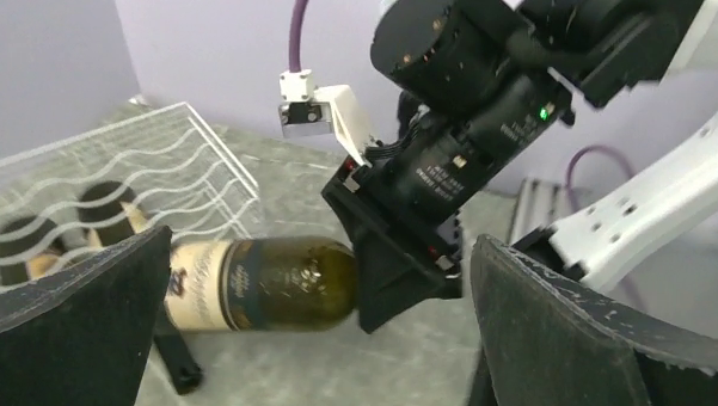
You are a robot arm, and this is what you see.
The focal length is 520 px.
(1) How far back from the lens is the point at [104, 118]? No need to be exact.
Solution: 89 centimetres
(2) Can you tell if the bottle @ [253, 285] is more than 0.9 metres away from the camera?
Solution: no
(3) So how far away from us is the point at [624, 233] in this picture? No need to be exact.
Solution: 44 centimetres
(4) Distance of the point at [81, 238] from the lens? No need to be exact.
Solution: 60 centimetres
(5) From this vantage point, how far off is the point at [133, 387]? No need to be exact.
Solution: 13 centimetres
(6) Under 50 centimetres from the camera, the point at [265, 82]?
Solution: no
